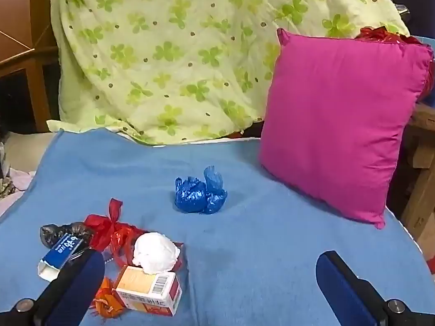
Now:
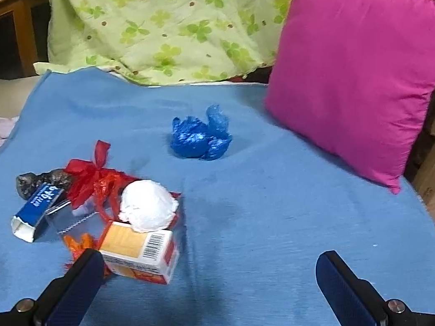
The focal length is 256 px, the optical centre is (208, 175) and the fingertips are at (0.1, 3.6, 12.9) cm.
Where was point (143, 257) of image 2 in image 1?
[152, 293]
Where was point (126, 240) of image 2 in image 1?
[138, 280]
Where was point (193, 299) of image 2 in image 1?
out of view
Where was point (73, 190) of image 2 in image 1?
[93, 241]
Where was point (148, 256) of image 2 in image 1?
[156, 292]
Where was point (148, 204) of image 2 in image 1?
[155, 251]
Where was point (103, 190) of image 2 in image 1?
[118, 241]
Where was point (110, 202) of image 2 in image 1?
[124, 251]
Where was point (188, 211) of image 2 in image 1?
[190, 258]
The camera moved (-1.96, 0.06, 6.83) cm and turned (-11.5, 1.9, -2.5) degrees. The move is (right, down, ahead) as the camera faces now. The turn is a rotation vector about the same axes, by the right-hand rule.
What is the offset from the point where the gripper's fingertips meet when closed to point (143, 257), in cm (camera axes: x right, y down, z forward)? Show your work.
Same point in image 1: (152, 293)
Lens distortion: too large to triangulate
Depth: about 24.9 cm
Right of the camera: about -6.7 cm
Down from the camera: about 8.5 cm
Offset = (right, down, depth) - fingertips = (-6.7, 8.5, 24.9) - (0.1, 3.6, 12.9) = (-6.8, 4.9, 12.0) cm
Would the fingertips close on that exact spot? no
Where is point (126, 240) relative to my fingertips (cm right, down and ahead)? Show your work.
Same point in image 1: (138, 280)
Lens distortion: too large to triangulate
Depth: about 26.6 cm
Right of the camera: about -9.0 cm
Down from the camera: about 7.2 cm
Offset = (right, down, depth) - fingertips = (-9.0, 7.2, 26.6) - (0.1, 3.6, 12.9) = (-9.1, 3.6, 13.7) cm
Would the fingertips close on that exact spot? no
